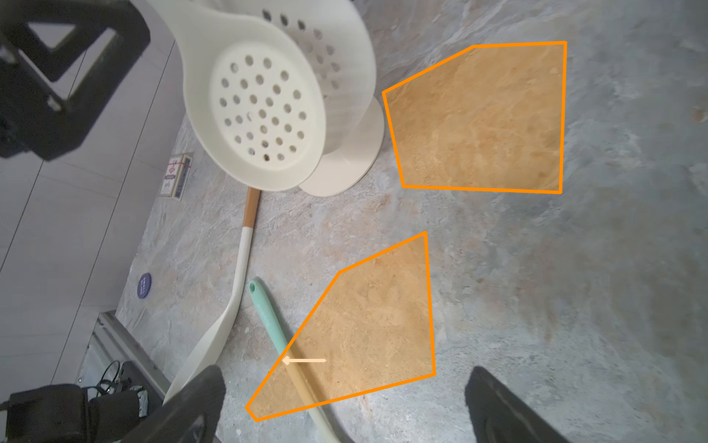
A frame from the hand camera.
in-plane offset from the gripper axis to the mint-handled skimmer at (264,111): Left by 6 cm, up by 8 cm.
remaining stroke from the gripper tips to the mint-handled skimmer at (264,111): 15 cm.
